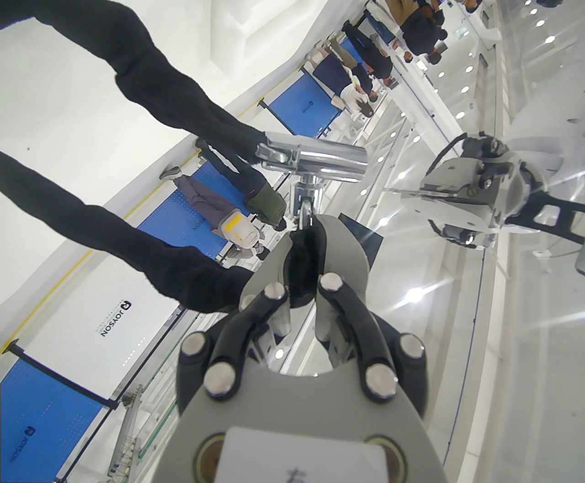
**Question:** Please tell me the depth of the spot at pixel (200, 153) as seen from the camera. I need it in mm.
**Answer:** 2993 mm

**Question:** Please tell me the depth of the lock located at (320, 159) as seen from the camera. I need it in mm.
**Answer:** 96 mm

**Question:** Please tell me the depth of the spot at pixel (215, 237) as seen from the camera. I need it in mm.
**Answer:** 2826 mm

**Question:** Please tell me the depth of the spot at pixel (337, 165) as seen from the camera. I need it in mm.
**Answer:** 100 mm

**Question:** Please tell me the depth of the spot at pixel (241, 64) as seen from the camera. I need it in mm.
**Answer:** 364 mm

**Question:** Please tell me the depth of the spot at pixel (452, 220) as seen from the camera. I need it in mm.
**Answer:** 166 mm

